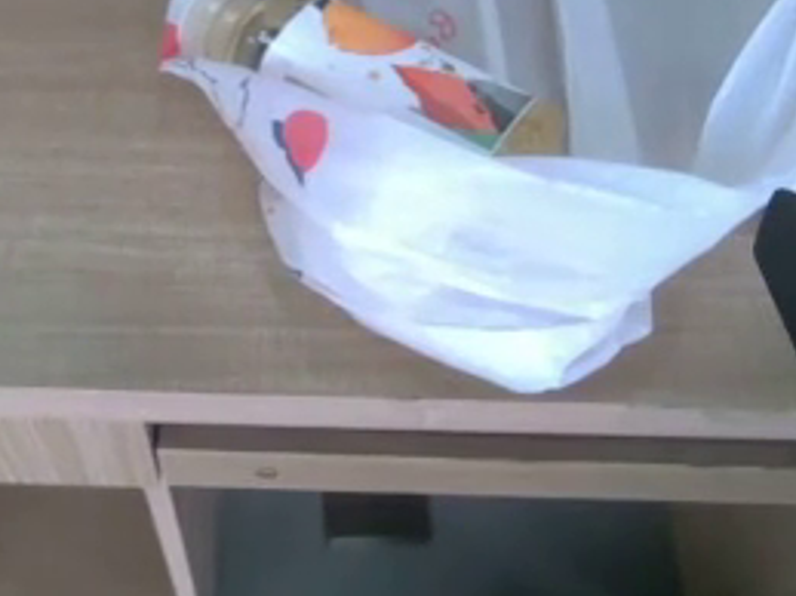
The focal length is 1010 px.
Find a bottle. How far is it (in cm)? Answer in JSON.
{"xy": [290, 32], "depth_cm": 44.0}
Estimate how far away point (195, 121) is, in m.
0.491
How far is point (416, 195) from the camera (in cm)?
36.4
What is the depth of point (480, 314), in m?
0.382
